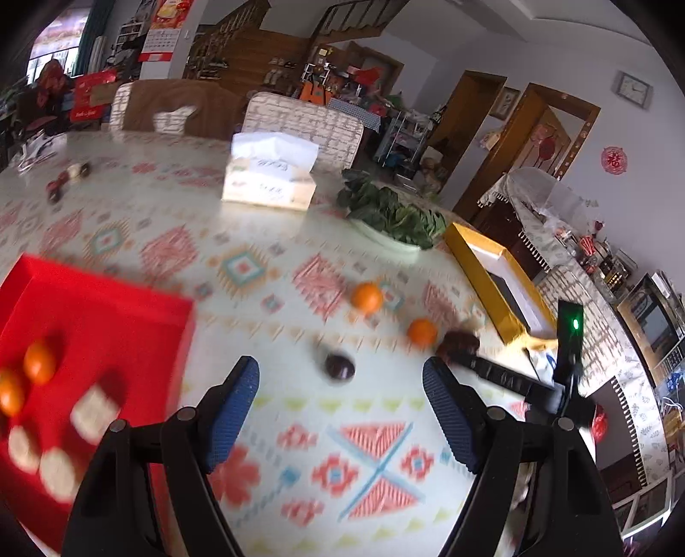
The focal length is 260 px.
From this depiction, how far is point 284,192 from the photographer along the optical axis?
0.367 m

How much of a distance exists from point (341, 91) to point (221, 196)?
2.808 meters

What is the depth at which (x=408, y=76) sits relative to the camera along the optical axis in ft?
11.275

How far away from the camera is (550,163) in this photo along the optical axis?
2191mm

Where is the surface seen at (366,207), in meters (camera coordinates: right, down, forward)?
(0.041, -0.133, 0.414)

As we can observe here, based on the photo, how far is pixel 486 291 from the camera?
16.73 inches

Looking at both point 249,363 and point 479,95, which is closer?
point 249,363

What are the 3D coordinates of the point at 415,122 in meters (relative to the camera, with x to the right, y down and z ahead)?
(1.098, -2.452, 3.225)

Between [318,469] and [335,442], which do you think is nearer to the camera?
[318,469]

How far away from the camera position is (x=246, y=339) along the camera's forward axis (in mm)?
221

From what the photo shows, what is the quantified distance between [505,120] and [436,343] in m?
3.034

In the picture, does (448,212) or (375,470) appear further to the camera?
(448,212)

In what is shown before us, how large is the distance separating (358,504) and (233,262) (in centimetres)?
26.9

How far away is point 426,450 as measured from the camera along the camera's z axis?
204 millimetres

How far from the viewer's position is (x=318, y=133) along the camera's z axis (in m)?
0.776

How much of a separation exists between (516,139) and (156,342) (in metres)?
3.261

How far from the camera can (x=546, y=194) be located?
46.45 inches

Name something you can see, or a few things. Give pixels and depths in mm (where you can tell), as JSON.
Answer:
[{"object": "red tray", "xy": [99, 339]}, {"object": "plum", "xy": [339, 366], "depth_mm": 215}]
